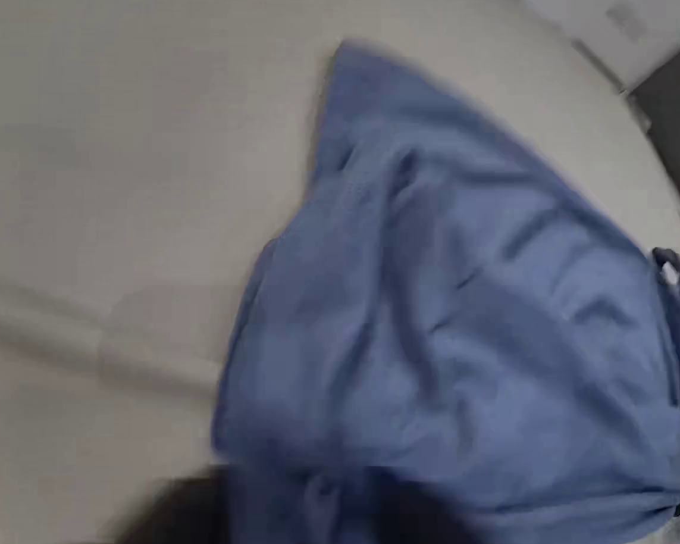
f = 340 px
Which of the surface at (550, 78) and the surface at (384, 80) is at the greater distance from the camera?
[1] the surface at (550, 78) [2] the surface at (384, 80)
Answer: [1] the surface at (550, 78)
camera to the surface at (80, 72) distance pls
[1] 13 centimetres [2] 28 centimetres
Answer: [1] 13 centimetres
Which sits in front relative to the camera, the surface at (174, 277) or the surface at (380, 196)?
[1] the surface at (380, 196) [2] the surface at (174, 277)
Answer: [2] the surface at (174, 277)
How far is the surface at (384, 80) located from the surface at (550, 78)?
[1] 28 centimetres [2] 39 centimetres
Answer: [2] 39 centimetres
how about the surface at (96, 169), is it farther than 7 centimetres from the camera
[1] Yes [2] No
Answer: [1] Yes
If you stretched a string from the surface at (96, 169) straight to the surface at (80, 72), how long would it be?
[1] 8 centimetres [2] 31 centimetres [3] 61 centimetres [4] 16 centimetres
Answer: [1] 8 centimetres
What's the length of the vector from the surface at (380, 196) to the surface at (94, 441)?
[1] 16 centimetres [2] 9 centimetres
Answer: [1] 16 centimetres
